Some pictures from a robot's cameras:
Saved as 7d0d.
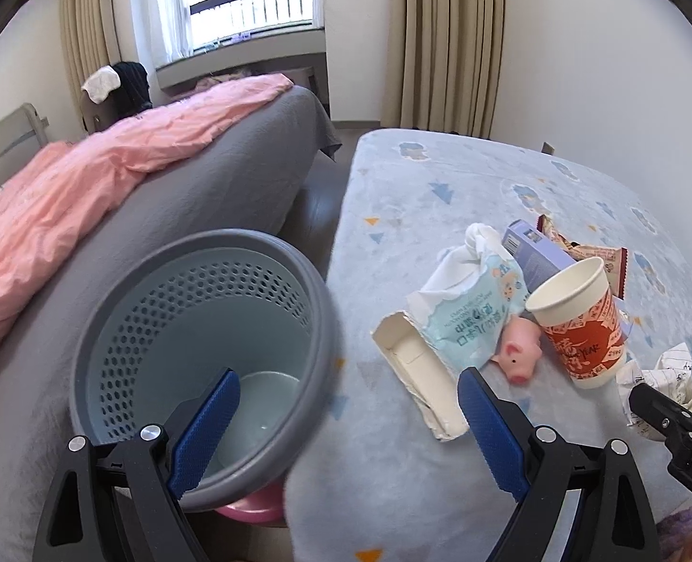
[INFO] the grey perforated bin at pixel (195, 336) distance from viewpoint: 13.7 in.
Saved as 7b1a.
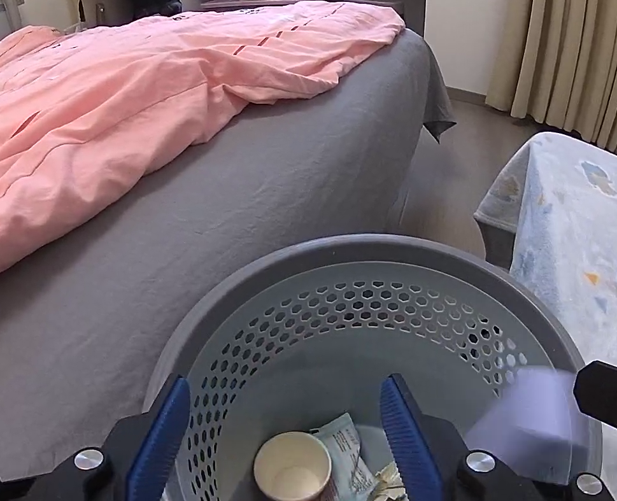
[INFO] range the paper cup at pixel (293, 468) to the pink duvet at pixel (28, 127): 16.1 in.
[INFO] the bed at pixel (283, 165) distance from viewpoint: 14.4 in.
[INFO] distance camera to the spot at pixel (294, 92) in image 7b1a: 17.0 in.
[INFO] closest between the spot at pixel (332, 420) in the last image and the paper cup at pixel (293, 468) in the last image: The paper cup at pixel (293, 468) in the last image.
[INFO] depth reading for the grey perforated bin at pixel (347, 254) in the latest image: 11.2 in.
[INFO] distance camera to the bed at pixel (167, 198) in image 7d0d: 14.5 in.
